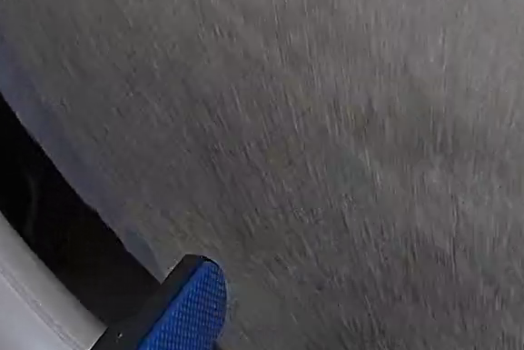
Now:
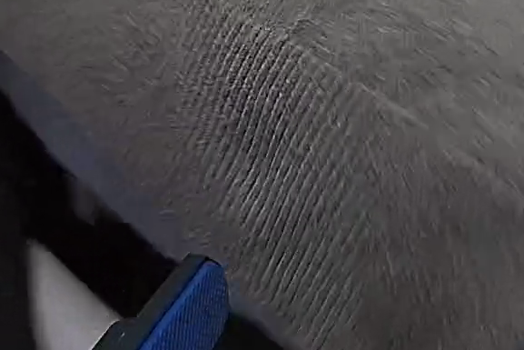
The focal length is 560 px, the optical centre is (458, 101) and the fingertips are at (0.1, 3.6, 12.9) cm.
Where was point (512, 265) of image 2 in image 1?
[459, 338]
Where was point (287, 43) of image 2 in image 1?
[276, 63]
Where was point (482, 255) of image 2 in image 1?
[433, 324]
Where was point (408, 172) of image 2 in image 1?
[379, 234]
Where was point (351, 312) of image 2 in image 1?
[296, 340]
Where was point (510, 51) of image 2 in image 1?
[500, 137]
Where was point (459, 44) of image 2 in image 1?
[452, 115]
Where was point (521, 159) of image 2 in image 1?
[489, 248]
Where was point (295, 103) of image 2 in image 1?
[274, 130]
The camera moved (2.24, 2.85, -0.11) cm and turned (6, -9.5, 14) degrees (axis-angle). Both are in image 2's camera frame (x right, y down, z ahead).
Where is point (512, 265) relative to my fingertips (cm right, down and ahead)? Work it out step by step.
In image 1: (459, 338)
Lens distortion: too large to triangulate
Estimated depth ≈ 11.5 cm
Right of the camera ≈ 1.2 cm
Down from the camera ≈ 3.5 cm
Offset = (right, down, depth) − fingertips = (1.2, 3.5, 11.5) − (0.1, 3.6, 12.9) = (1.1, -0.1, -1.4) cm
Would closing now pinch that exact spot? yes
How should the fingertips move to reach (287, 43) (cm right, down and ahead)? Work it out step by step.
In image 1: (276, 63)
Lens distortion: small
With the camera's turn undone = (276, 63) rotated by (-6, 9.5, -14) degrees = (377, 154)
Parallax in y = 154 − 43 = 111 px
Pixels from centre = 154 − 101 = 53 px
Depth = (focal length × move down − pixels from centre × move ahead) / parallax = (560 × 2.85 − 53 × (-0.11)) / 111 = (1596 − (-5.83)) / 111 = 1601.83 / 111 = 14.4 cm
Right of the camera ≈ -4.6 cm
Down from the camera ≈ -1.6 cm
Offset = (right, down, depth) − fingertips = (-4.6, -1.6, 14.4) − (0.1, 3.6, 12.9) = (-4.7, -5.2, 1.5) cm
Would closing now pinch that exact spot? no
